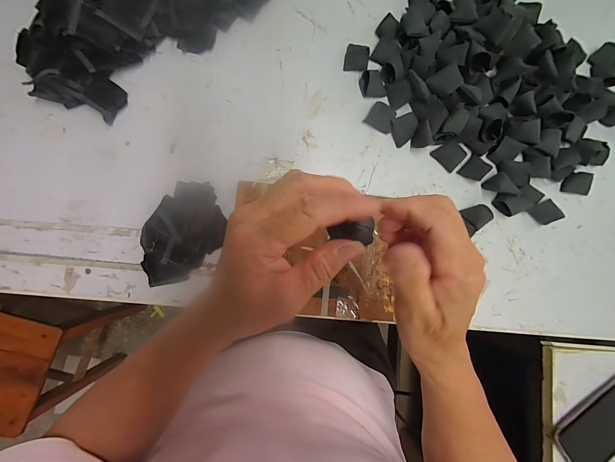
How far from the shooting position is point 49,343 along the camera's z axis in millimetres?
640

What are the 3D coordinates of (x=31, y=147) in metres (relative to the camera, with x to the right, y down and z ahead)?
(-0.383, -0.116, 0.380)

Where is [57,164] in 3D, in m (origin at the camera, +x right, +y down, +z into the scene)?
(-0.348, -0.092, 0.381)

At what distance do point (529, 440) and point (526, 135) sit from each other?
49.8 centimetres

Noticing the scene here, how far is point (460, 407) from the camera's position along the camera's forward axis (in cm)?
19.8

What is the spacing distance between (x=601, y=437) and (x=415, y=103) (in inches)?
21.92

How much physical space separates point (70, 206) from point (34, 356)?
1.684 feet

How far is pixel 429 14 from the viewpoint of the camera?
414mm

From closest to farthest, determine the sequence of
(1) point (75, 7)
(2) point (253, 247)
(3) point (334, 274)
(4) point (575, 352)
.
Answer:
(2) point (253, 247) → (3) point (334, 274) → (1) point (75, 7) → (4) point (575, 352)

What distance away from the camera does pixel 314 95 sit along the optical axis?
1.398 ft

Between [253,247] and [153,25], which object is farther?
[153,25]

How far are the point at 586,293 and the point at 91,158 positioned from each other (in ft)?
2.55

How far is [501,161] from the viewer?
42.3 centimetres

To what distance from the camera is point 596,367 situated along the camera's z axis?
1.365 feet

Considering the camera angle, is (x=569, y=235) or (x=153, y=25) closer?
(x=153, y=25)

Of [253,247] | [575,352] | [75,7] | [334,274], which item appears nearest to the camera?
[253,247]

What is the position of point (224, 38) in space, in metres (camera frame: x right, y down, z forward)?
(-0.128, -0.296, 0.423)

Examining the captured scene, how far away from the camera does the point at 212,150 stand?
0.40 meters

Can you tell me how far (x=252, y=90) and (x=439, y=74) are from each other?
0.914 feet

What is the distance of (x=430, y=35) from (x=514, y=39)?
12.4cm

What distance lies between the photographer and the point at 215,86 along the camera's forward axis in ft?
1.35

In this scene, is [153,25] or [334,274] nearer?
[334,274]

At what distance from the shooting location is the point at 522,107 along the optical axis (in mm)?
425
